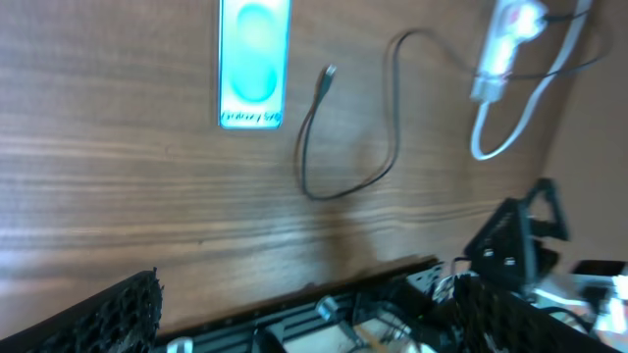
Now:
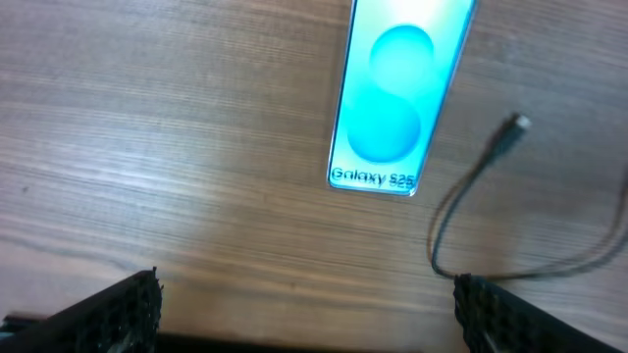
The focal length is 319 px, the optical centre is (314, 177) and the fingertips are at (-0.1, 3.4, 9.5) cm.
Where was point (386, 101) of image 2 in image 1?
[252, 55]
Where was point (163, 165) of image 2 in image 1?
[55, 125]
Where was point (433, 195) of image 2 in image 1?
[292, 130]
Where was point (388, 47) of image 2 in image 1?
[247, 19]
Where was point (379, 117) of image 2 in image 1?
[249, 67]
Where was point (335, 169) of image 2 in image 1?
[224, 112]
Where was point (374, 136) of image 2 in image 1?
[249, 82]
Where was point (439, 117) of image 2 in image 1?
[286, 66]
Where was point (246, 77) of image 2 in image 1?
[143, 39]
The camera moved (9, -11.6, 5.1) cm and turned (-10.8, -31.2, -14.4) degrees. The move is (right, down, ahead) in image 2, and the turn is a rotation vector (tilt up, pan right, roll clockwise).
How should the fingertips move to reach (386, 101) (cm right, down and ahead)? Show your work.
In image 1: (252, 55)
Lens distortion: small
Without the rotation = (252, 55) rotated by (10.8, 31.2, 14.4) degrees = (482, -24)
Parallax in y = -24 − 101 = -125 px
Pixels from centre = -24 − 177 = -201 px
Depth = (focal length × move down − pixels from centre × move ahead) ÷ parallax = (319 × (-11.6) − (-201) × 5.1) ÷ (-125) = (-3700.4 − (-1025.1)) ÷ (-125) = -2675.3 ÷ (-125) = 21.4 cm
Right of the camera = (x − centre x) × depth ÷ focal length = (386 − 314) × 21.4 ÷ 319 = 4.8 cm
Down from the camera = (y − centre y) × depth ÷ focal length = (101 − 177) × 21.4 ÷ 319 = -5.1 cm
Offset = (right, down, depth) − fingertips = (4.8, -5.1, 21.4) − (-0.1, 3.4, 9.5) = (4.9, -8.5, 11.9) cm
Would the fingertips close on that exact spot? no
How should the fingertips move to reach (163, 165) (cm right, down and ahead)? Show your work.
In image 1: (55, 125)
Lens distortion: small
Without the rotation = (55, 125) rotated by (10.8, 31.2, 14.4) degrees = (285, 44)
Parallax in x = 285 − 163 = 122 px
Pixels from centre = 285 − 314 = -29 px
Depth = (focal length × move right − pixels from centre × move ahead) ÷ parallax = (319 × 9 − (-29) × 5.1) ÷ 122 = (2871 − (-147.9)) ÷ 122 = 3018.9 ÷ 122 = 24.7 cm
Right of the camera = (x − centre x) × depth ÷ focal length = (163 − 314) × 24.7 ÷ 319 = -11.7 cm
Down from the camera = (y − centre y) × depth ÷ focal length = (165 − 177) × 24.7 ÷ 319 = -0.9 cm
Offset = (right, down, depth) − fingertips = (-11.7, -0.9, 24.7) − (-0.1, 3.4, 9.5) = (-11.6, -4.3, 15.2) cm
Would the fingertips close on that exact spot? no
